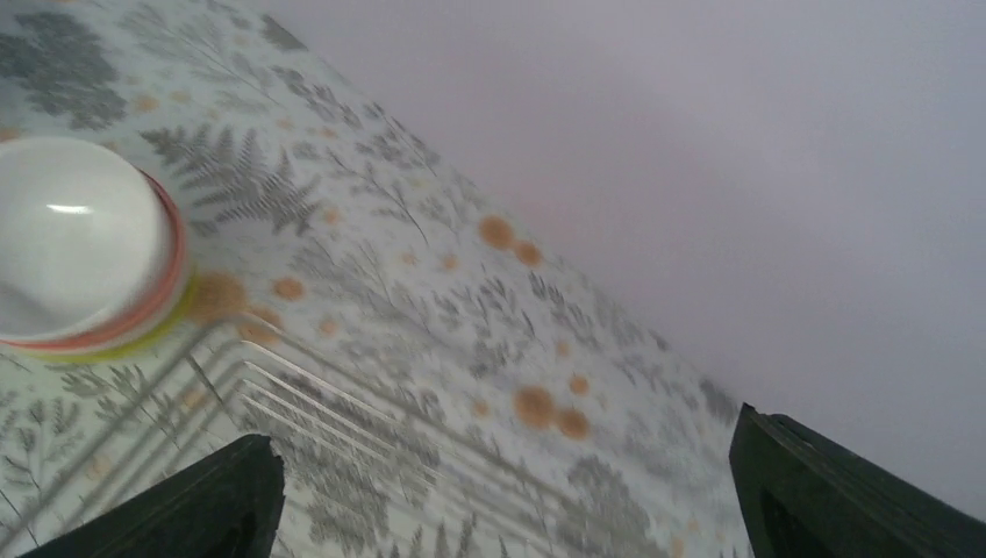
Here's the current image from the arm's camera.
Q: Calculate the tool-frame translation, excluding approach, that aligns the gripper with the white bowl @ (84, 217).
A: left by 10.5in and down by 1.0in
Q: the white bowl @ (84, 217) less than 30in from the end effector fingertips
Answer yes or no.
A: yes
